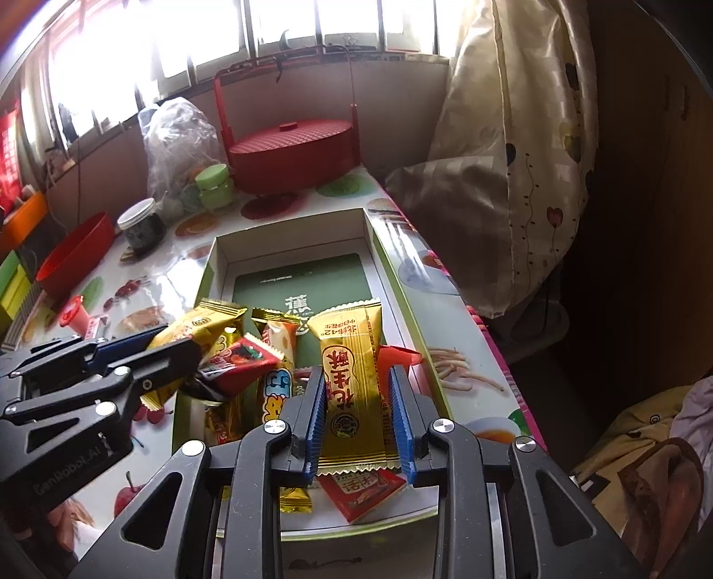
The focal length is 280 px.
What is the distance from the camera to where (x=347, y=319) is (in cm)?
13.1

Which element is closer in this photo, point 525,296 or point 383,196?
point 383,196

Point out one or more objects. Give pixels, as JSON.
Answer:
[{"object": "red bowl", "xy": [76, 254]}]

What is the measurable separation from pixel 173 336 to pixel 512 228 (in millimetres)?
524

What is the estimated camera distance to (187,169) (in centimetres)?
35.5

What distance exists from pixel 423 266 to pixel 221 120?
42.2 cm

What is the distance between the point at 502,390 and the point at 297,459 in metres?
0.14

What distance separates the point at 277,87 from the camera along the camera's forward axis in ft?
1.37

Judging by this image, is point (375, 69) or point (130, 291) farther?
point (375, 69)

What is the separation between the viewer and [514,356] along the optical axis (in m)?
0.55

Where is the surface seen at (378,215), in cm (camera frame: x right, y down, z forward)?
(2.7, -10.1, 30.6)

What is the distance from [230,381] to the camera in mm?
134

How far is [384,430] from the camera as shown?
0.11 metres

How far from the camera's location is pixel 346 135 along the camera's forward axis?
1.211 ft

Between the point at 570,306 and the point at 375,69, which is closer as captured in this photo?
the point at 375,69

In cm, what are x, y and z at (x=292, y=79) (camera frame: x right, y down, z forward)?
(-12.9, -46.1, 41.4)

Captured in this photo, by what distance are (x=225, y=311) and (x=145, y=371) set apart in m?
0.06

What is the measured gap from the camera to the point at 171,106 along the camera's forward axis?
0.953ft
